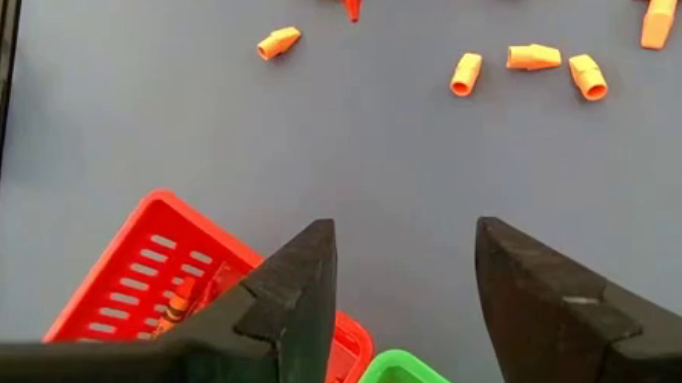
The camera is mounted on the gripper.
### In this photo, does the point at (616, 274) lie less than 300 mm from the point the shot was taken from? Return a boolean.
true

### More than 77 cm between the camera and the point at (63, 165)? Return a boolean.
false

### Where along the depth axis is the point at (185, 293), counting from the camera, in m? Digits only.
0.237

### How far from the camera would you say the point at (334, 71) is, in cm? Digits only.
26.8

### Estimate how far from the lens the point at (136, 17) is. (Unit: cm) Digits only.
33.5

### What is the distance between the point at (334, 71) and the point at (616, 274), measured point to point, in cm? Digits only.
16.6

